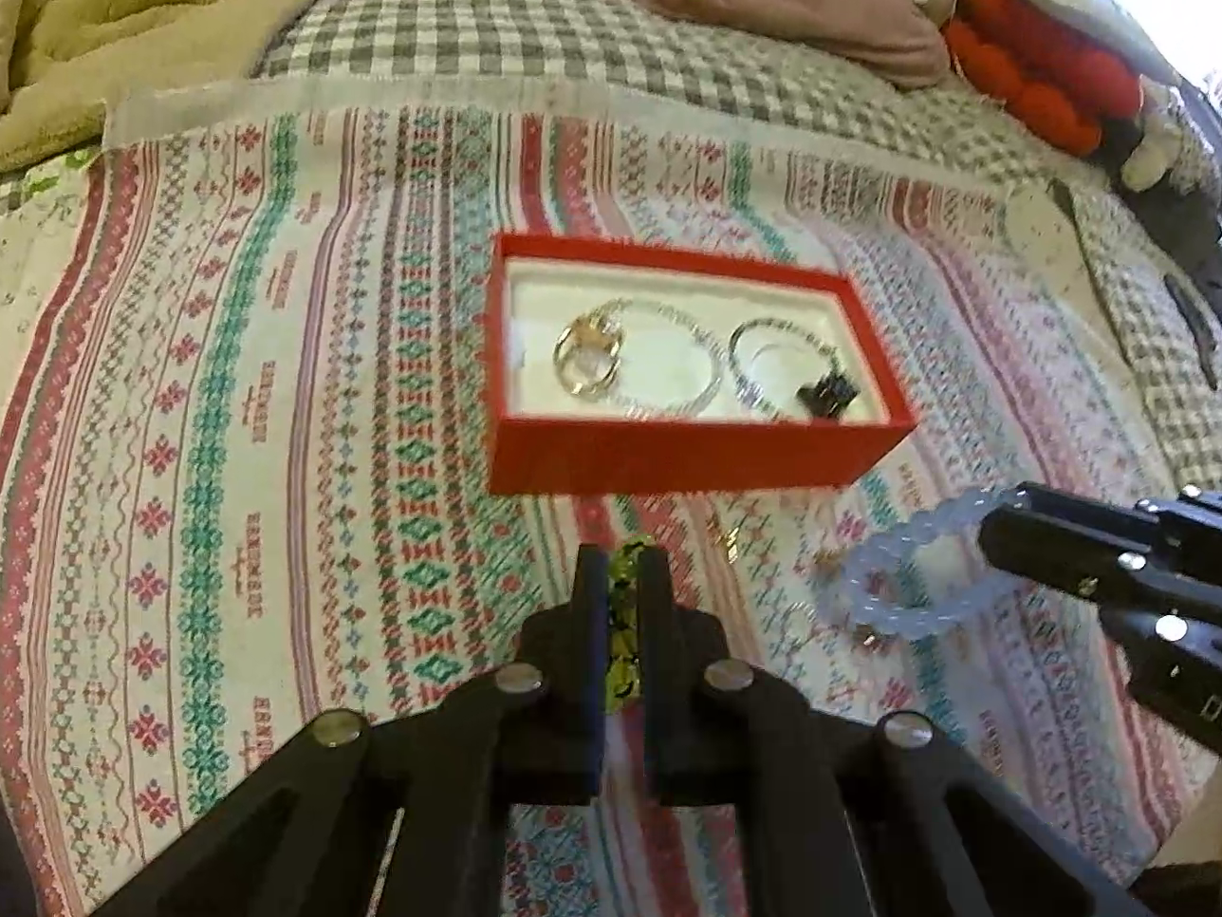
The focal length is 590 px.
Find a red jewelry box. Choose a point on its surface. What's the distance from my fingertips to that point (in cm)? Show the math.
Where the fingertips would meet: pixel (618, 572), depth ≈ 13.1 cm
Red jewelry box: pixel (546, 456), depth ≈ 20.5 cm
Ahead = object depth − fingertip depth = 20.5 − 13.1 = 7.4 cm
Right of the fingertips ≈ -2.6 cm
Down from the fingertips ≈ -2.2 cm
Distance = √(ahead² + right² + down²) = √(7.4² + (-2.6)² + (-2.2)²) = 8.1 cm
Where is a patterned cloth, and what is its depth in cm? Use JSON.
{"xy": [213, 515], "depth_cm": 18.7}
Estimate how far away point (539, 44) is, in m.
0.37
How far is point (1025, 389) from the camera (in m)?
0.36
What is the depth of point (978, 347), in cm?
36.6
